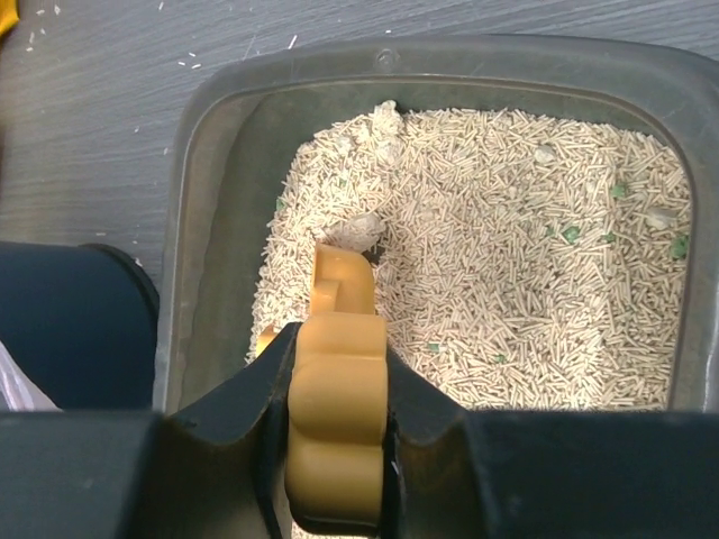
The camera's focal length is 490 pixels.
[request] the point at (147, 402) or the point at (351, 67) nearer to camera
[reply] the point at (351, 67)
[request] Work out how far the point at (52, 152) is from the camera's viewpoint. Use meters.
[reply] about 0.471 m
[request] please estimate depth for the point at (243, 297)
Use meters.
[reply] about 0.297 m
